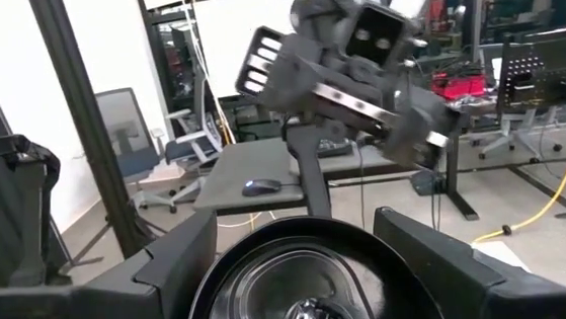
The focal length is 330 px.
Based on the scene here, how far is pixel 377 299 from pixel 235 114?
134.54 inches

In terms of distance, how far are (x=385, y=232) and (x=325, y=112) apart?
18.6 cm

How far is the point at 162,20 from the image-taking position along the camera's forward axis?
10.421 ft

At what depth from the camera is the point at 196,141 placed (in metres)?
2.79

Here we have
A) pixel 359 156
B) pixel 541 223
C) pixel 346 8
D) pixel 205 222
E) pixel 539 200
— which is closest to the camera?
pixel 205 222

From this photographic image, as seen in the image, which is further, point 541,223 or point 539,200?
point 539,200

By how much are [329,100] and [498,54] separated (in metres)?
2.87

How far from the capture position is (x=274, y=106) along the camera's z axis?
10.26 inches

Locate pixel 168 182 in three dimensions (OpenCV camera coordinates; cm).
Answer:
(-125.7, 25.5, 356.1)

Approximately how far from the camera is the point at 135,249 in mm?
587

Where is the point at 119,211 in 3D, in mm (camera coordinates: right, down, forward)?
(-284, 90, 560)

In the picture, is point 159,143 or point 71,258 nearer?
point 71,258

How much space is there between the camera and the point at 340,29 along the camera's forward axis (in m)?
0.30

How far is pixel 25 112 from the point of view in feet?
7.54

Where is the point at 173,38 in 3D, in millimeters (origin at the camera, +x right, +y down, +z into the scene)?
(-1092, -1202, 3243)

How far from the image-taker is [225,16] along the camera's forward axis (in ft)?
9.67

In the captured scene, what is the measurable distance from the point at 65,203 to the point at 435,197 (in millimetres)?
3048

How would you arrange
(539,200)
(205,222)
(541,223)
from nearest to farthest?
(205,222) → (541,223) → (539,200)

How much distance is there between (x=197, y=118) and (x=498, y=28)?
2.93 metres

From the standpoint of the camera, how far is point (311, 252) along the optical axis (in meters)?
0.09

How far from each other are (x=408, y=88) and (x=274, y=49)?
0.380 feet

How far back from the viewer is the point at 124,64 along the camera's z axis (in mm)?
3054
